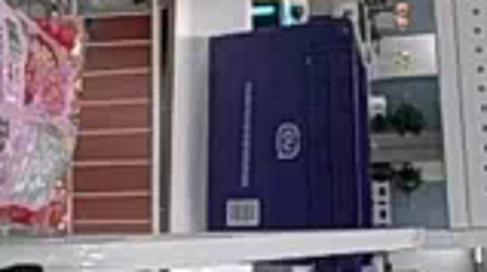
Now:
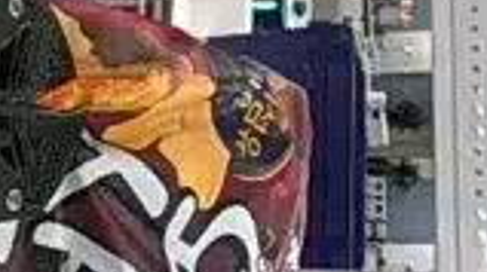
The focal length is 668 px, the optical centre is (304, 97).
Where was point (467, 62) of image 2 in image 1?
[470, 44]
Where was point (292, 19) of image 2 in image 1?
[290, 21]
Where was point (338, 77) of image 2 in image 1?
[341, 75]
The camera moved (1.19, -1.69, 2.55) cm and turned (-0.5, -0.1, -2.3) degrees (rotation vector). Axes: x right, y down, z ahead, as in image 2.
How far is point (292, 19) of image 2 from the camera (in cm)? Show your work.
Same point in image 1: (290, 21)
Lens distortion: small
Corrected for the turn = (290, 21) rotated by (0.5, 0.1, 2.3) degrees = (294, 15)
Disparity in y = 15 - 19 = -4 px, too small to triangulate
Depth by eye ≈ 340.1 cm
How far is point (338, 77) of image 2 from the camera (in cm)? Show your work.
Same point in image 1: (341, 75)
Lens distortion: small
Corrected for the turn = (341, 75) rotated by (0.5, 0.1, 2.3) degrees = (343, 71)
Disparity in y = 71 - 77 = -6 px, too small to triangulate
Depth by eye ≈ 137.4 cm
